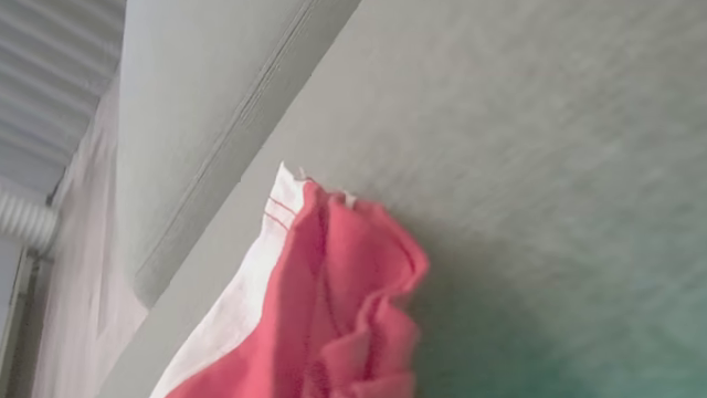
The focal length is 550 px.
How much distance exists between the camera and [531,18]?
0.151 meters

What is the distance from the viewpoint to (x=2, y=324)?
246.8cm

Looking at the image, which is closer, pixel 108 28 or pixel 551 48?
pixel 551 48

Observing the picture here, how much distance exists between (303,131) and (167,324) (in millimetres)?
131

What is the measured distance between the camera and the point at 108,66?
11.834 ft

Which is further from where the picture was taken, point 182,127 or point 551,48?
point 182,127

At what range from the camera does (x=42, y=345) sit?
2.433 meters

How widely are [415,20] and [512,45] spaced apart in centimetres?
6.0

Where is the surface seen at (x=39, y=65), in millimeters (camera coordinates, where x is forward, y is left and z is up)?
(3496, 1925, 804)

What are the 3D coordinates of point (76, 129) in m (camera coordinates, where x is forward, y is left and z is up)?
(3.754, 1.848, 0.452)

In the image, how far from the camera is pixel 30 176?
12.532 feet

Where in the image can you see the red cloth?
[348,394]

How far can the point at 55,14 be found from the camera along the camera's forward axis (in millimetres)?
3391

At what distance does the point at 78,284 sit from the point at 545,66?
8.205 ft

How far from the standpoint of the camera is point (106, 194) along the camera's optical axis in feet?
8.188

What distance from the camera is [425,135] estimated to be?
167mm

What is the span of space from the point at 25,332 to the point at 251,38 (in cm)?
303.1
